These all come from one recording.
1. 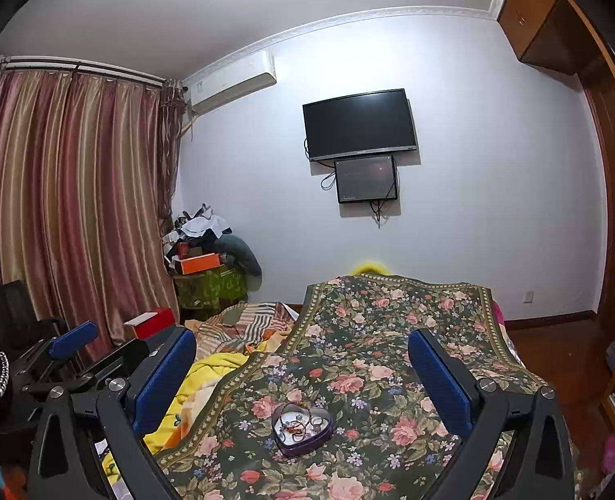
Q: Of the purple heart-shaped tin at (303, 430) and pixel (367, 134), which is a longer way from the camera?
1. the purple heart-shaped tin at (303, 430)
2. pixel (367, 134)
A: 2.
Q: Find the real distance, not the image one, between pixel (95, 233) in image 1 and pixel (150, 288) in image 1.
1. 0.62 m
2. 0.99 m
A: 1.
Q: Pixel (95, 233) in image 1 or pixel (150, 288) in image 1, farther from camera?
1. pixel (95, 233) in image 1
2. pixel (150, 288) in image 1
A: 2.
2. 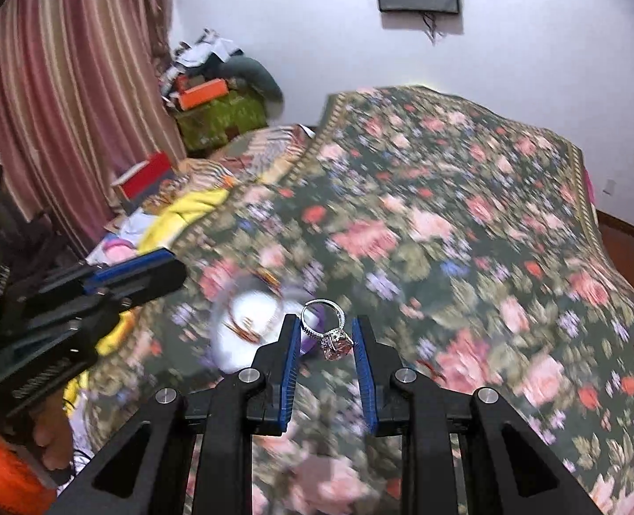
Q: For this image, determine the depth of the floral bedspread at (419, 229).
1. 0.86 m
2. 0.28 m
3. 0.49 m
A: 2.
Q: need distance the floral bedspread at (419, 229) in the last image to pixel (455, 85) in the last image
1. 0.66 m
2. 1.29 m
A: 2.
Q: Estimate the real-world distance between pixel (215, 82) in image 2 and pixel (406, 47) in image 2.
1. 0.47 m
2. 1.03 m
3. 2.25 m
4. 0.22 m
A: 2.
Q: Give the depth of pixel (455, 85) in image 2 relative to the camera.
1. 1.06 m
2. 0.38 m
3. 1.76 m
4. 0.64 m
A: 1.
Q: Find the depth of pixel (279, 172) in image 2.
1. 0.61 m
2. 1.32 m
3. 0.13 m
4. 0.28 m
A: 1.
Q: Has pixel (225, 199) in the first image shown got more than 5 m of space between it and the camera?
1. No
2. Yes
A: 1.
